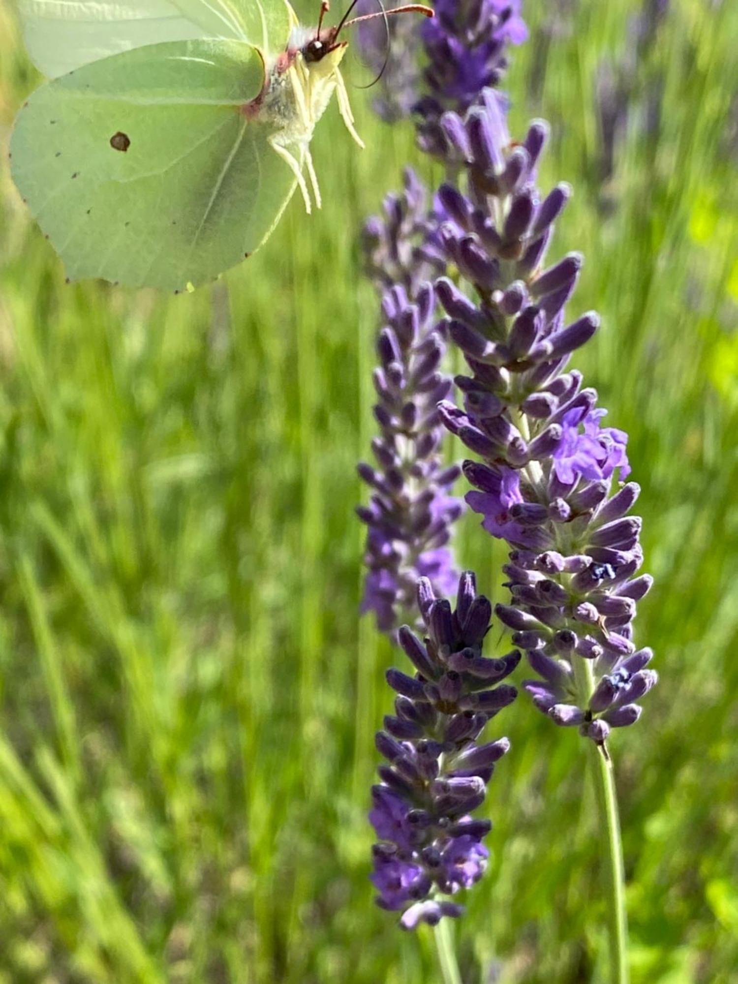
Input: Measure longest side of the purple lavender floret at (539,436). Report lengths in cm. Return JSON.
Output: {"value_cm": 5.9}
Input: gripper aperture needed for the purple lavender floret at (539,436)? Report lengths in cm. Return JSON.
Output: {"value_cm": 1.3}
